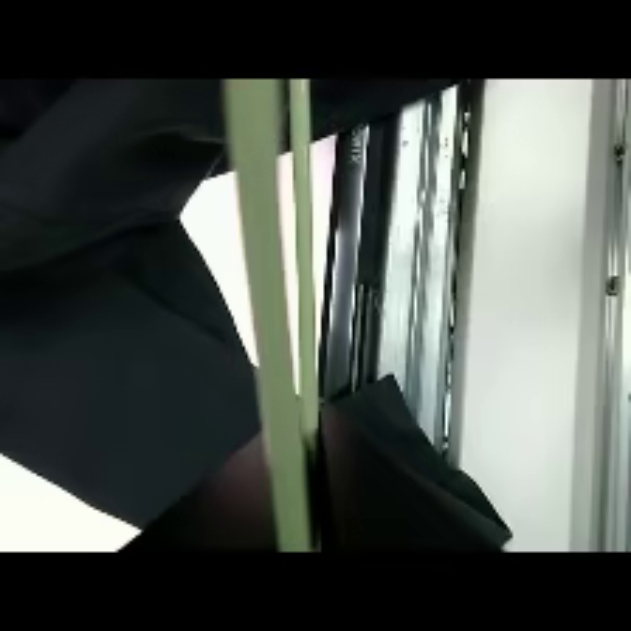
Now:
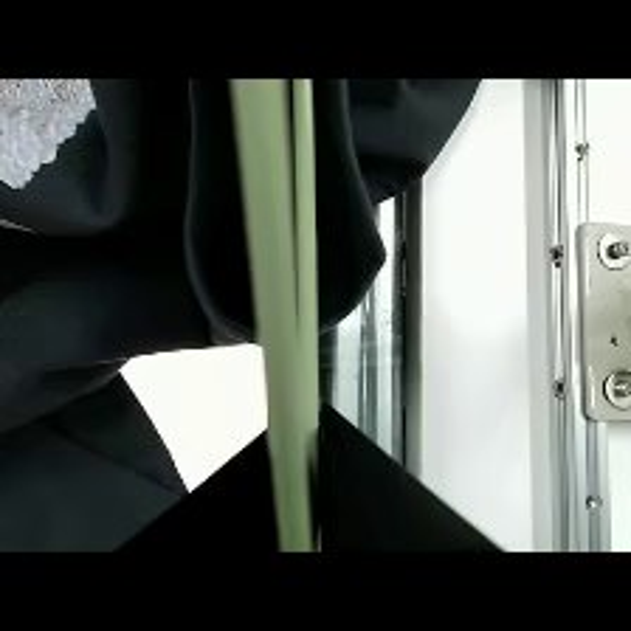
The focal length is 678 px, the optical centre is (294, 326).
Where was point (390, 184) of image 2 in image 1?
[452, 75]
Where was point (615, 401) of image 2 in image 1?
out of view
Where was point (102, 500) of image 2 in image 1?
[167, 354]
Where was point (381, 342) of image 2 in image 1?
[434, 230]
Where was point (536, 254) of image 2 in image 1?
[598, 153]
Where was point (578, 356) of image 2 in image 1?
out of view
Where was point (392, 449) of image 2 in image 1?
[439, 332]
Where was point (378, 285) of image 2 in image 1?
[435, 175]
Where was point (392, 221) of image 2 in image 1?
[453, 112]
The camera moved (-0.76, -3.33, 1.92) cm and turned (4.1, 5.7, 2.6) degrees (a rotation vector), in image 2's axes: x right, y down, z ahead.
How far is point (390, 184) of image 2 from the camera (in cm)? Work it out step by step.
Same point in image 1: (452, 75)
Lens distortion: small
With the camera's turn undone = (452, 75) rotated by (-4.1, -5.7, -2.6) degrees = (370, 127)
Shift in y = 127 - 184 = -57 px
Pixels from centre = 127 - 326 = -199 px
Depth = (focal length * move down - pixels from centre * move ahead) / shift = (678 * (-3.33) - (-199) * 1.92) / (-57) = (-2257.74 - (-382.08)) / (-57) = -1875.66 / (-57) = 32.9 cm
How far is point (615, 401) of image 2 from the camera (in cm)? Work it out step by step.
Same point in image 1: out of view, so can't triangulate
Depth ≈ 33.5 cm
